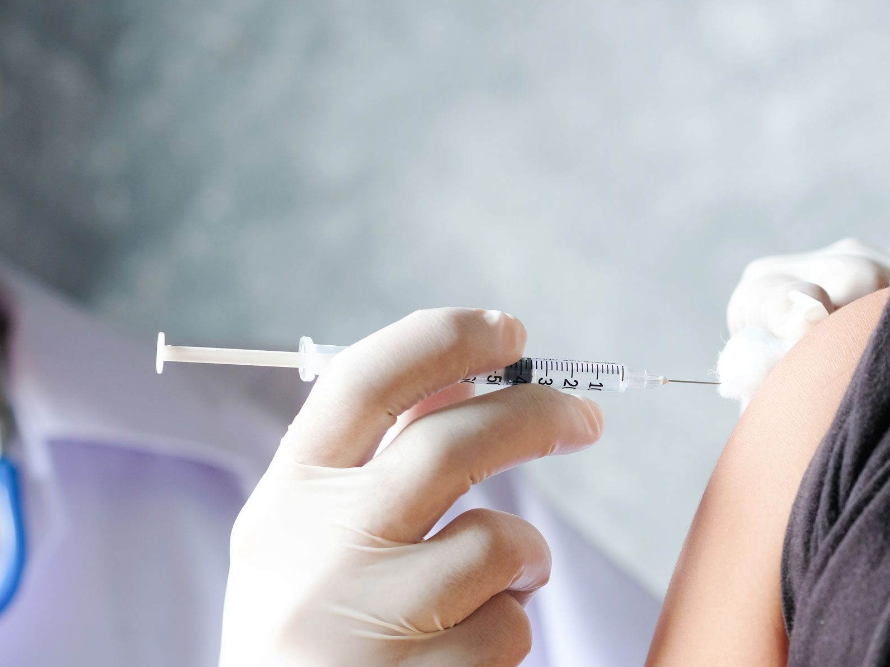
1. Which one is more distant from the lens: the point at (409, 609) or the syringe barrel?
Comparing the syringe barrel and the point at (409, 609), the more distant object is the syringe barrel.
2. Please report the distance between the lens and the cotton ball. Answer in inches.
The cotton ball appears at a camera distance of 12.4 inches.
3. Between the point at (76, 634) and the point at (489, 639), which is further from where the shot was taken?
Looking at the point at (489, 639) and the point at (76, 634), the one further back is the point at (76, 634).
